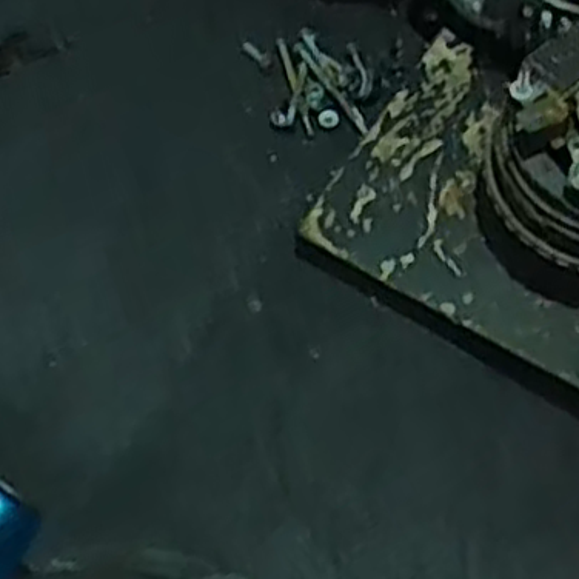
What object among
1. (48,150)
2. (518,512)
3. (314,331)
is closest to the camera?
(518,512)

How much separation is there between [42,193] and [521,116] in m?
0.30

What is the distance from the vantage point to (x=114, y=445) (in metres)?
0.55

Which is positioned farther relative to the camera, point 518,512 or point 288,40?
point 288,40

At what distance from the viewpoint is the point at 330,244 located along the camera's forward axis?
571 mm

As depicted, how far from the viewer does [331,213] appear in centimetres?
58.3

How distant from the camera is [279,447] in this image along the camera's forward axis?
54.7 cm

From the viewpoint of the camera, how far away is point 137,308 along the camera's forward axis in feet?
1.95

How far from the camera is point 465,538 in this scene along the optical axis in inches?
20.48

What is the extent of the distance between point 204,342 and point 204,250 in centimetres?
5.9

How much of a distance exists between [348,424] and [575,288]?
0.450ft

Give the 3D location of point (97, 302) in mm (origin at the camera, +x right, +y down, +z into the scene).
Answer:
(-107, 7, 600)

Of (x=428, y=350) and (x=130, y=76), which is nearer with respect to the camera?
(x=428, y=350)

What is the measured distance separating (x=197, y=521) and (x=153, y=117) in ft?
0.85

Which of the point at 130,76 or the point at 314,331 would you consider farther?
the point at 130,76

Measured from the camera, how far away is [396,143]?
0.60 m

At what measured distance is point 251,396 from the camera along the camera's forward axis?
0.56m

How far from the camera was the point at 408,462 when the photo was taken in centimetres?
53.8

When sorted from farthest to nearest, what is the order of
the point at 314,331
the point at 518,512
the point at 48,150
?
1. the point at 48,150
2. the point at 314,331
3. the point at 518,512

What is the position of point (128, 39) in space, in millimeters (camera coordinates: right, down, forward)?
(-105, -163, 689)

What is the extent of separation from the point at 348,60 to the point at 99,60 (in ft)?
0.53

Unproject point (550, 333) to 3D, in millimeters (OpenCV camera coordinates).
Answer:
(136, 23, 541)

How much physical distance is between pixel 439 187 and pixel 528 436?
146 mm
